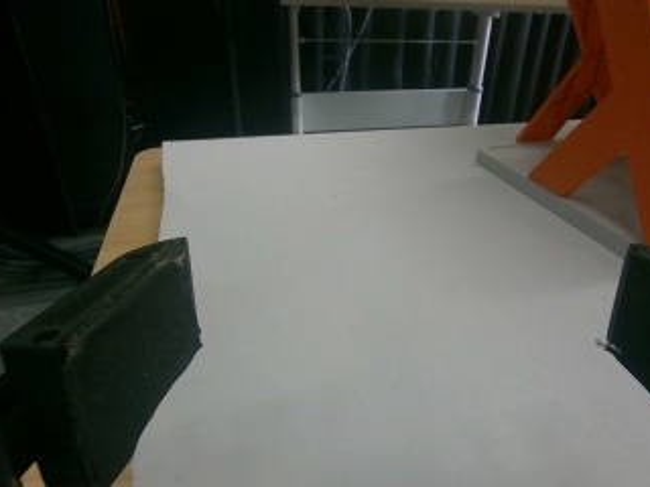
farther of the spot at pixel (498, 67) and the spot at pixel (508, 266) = spot at pixel (498, 67)
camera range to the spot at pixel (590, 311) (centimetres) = 20.4
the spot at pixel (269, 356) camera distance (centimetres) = 18.5
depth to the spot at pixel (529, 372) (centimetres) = 17.2
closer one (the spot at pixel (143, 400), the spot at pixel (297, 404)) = spot at pixel (143, 400)
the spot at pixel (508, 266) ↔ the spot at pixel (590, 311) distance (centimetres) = 4.8
